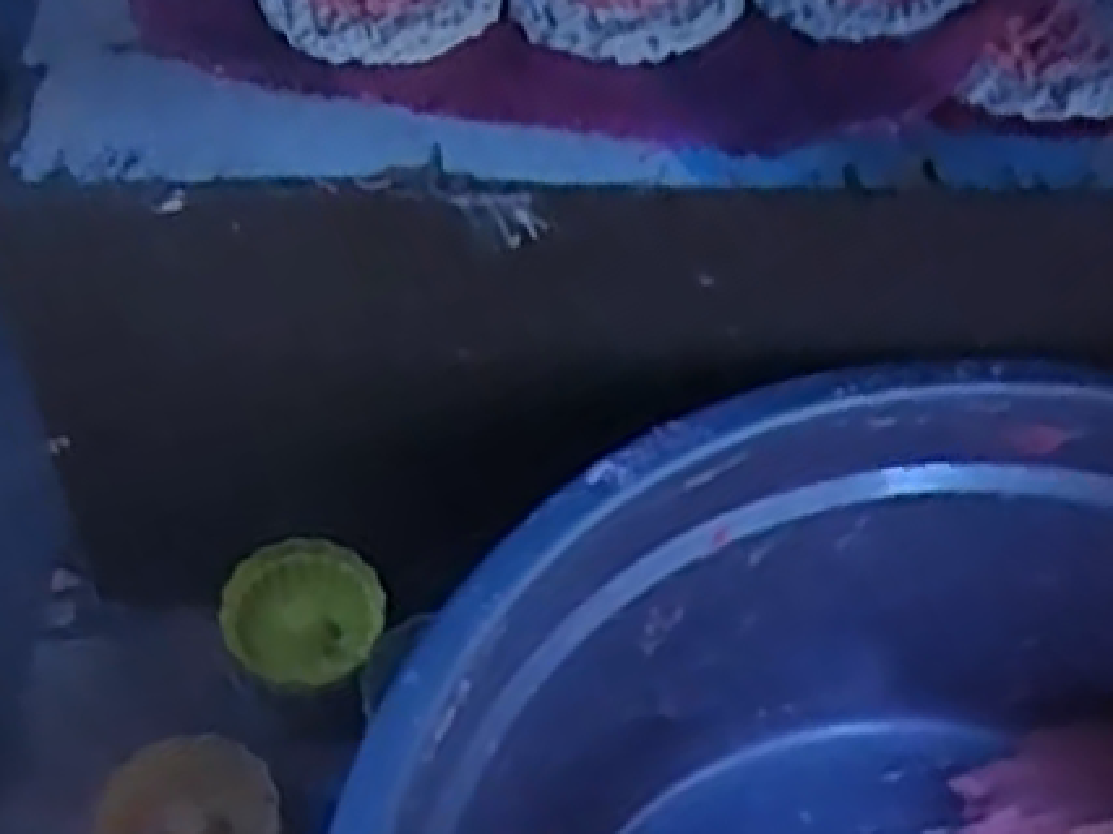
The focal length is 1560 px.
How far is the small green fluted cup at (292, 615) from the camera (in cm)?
60.1
